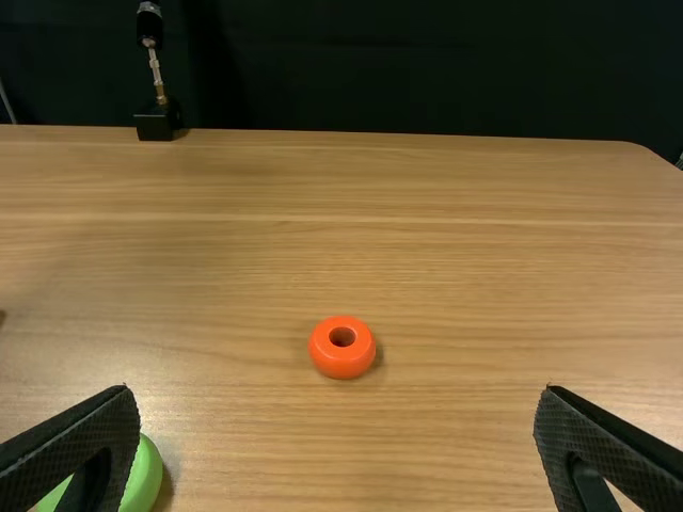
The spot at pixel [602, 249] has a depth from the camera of 39.1 cm.
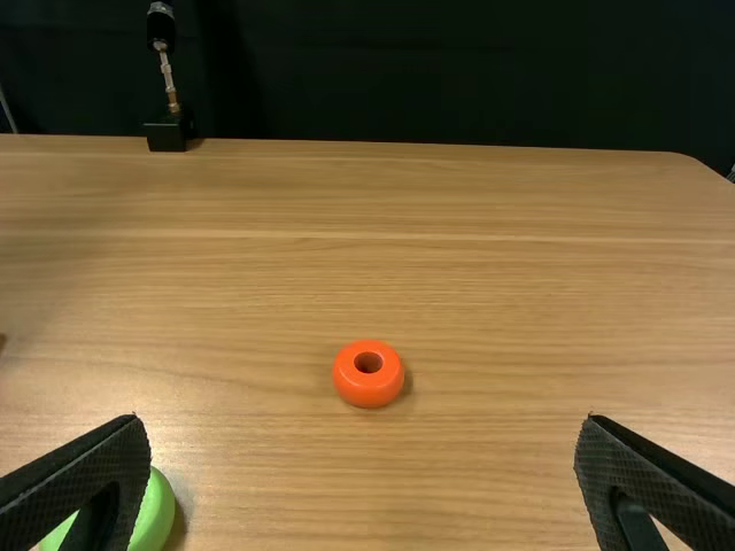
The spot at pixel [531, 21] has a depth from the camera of 61.0 cm.
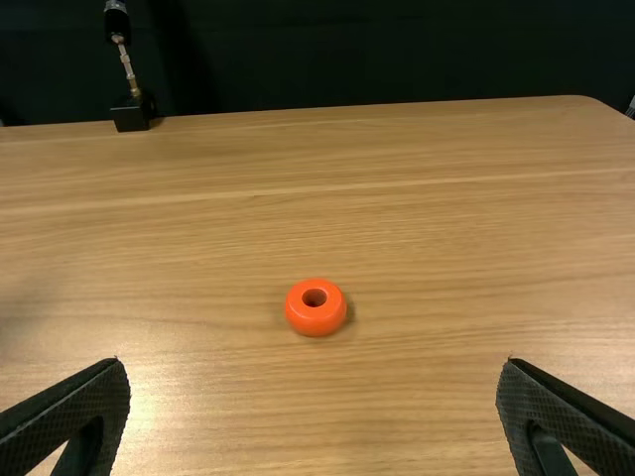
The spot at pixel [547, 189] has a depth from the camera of 39.8 cm.
